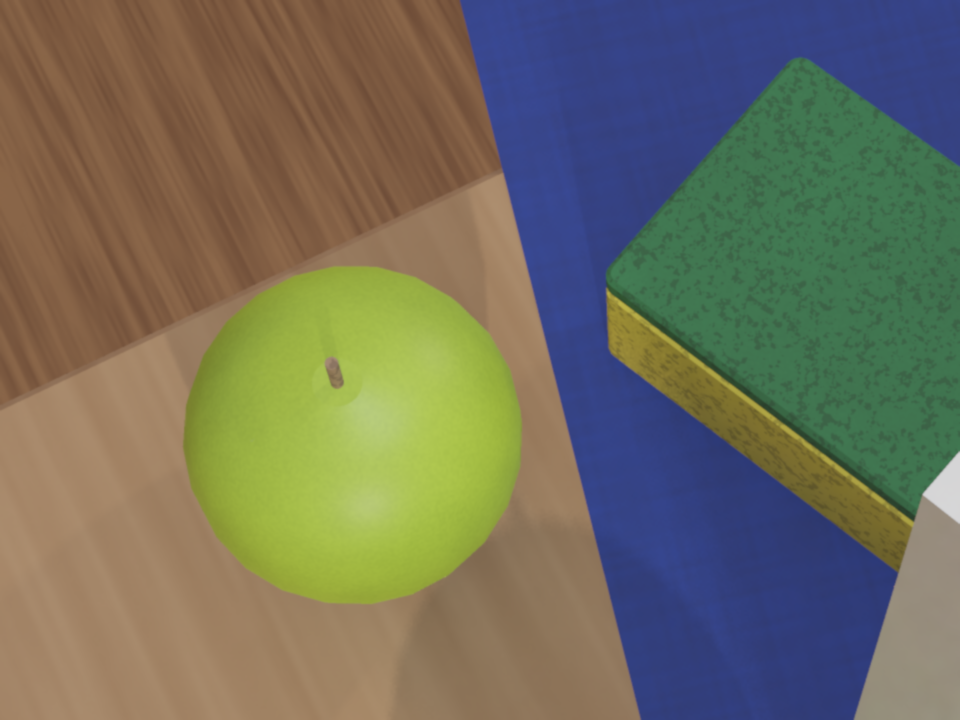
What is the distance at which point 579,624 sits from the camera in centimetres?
55.4

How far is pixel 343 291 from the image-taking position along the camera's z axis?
1.713 ft

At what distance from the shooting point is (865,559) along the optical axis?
1.820 ft

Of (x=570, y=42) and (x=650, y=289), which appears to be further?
(x=570, y=42)

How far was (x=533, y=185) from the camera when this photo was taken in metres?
0.59

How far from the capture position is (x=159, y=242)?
4.909 ft

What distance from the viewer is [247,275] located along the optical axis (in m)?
1.49

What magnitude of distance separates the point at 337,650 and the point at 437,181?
0.96 m

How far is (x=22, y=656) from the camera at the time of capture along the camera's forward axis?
558 millimetres

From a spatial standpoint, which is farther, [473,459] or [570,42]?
[570,42]

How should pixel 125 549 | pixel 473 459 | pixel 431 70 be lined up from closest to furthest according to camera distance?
1. pixel 473 459
2. pixel 125 549
3. pixel 431 70

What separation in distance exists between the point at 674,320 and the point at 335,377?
0.226ft

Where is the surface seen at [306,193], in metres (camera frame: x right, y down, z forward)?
(-0.093, -0.089, 1.502)

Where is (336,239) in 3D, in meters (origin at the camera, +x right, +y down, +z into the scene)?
(-0.076, -0.064, 1.491)

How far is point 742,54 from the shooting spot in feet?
1.95

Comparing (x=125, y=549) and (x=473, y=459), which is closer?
(x=473, y=459)

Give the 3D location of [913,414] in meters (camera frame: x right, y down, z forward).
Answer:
(0.080, 0.010, 0.522)

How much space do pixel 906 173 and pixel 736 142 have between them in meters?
0.03

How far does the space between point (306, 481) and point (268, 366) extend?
23 millimetres

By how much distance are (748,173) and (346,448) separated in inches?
3.84

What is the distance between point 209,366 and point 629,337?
0.09 m

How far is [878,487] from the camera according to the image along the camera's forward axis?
51.8 cm

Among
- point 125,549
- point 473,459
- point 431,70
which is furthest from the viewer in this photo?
point 431,70
